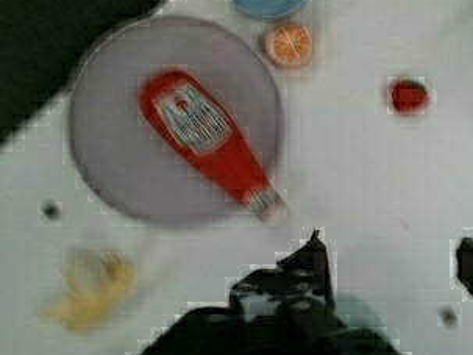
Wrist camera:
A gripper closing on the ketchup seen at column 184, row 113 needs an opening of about 7 centimeters.
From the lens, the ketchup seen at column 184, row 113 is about 53 centimeters away.
